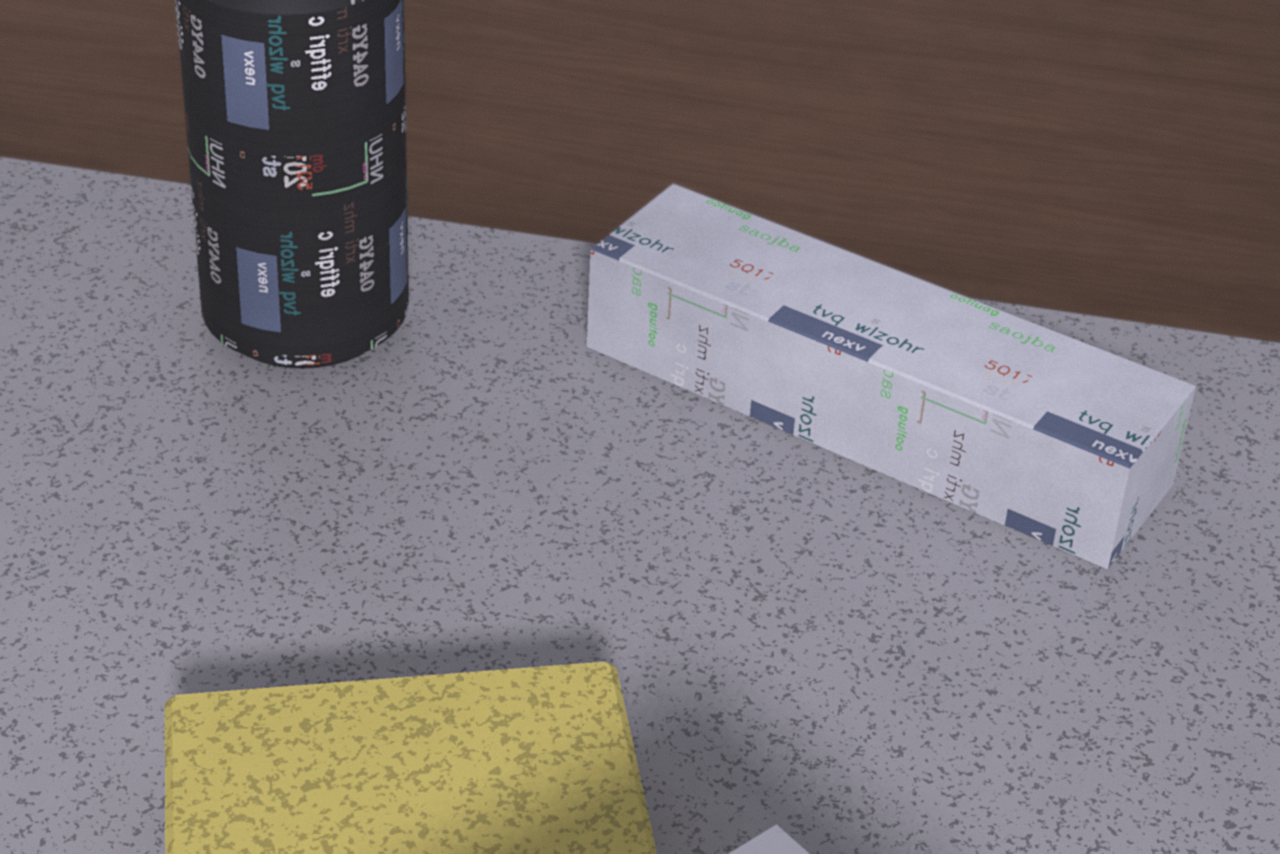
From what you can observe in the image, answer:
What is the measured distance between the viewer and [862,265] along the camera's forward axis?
742mm

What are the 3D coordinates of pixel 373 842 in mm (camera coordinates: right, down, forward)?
(-61, 96, 553)

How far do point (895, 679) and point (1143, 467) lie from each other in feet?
0.320

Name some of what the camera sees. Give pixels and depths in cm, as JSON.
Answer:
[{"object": "box", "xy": [890, 371], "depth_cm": 70.1}]

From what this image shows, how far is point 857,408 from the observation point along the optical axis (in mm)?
715

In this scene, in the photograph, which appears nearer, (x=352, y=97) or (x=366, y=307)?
(x=352, y=97)

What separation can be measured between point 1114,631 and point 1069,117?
172.3 cm

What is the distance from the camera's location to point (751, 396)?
2.419ft

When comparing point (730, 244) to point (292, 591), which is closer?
point (292, 591)

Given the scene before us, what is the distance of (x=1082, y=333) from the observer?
786 millimetres

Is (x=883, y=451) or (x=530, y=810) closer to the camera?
(x=530, y=810)

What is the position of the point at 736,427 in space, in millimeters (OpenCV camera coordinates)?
(30, 0, 739)

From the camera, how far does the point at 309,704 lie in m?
0.588

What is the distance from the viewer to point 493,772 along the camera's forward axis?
0.572 metres

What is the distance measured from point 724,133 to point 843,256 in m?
1.553

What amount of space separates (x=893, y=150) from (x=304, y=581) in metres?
1.659

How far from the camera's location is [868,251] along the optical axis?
2.134 meters

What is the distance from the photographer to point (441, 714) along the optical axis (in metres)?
0.587
